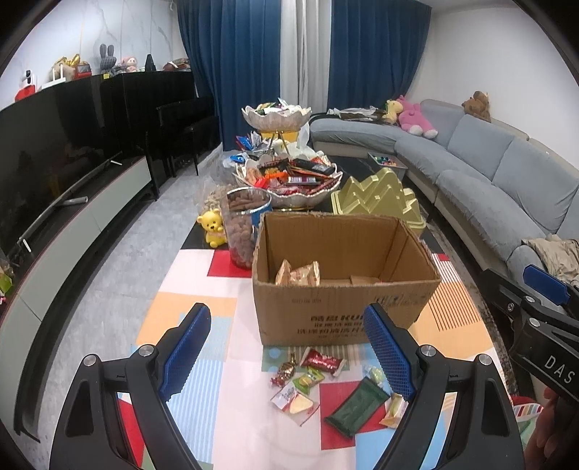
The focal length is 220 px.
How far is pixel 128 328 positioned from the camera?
72.3 cm

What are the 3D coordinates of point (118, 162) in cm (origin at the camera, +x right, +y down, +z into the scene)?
(-127.3, -63.0, 123.1)

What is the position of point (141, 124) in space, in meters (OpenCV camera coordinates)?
(-1.064, -0.887, 1.191)

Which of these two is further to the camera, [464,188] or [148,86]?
[148,86]

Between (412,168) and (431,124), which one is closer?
(412,168)

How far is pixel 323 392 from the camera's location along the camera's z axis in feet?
0.866

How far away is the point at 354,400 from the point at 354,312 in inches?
5.31

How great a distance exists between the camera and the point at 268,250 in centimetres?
37.3

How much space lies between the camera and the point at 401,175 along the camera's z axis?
5.062 feet

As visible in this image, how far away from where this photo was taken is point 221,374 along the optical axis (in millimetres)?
283

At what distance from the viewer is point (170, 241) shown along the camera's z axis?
116.0cm

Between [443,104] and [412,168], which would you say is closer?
[412,168]

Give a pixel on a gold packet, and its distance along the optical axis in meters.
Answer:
(299, 273), 0.366 meters

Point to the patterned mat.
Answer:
(186, 306)

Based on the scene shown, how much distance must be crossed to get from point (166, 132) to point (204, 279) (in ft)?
5.052

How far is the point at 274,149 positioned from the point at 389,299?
0.796 metres

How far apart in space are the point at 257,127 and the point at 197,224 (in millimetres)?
308

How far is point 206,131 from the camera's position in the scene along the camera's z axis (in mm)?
1923

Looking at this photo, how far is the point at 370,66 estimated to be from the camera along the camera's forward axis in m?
1.801
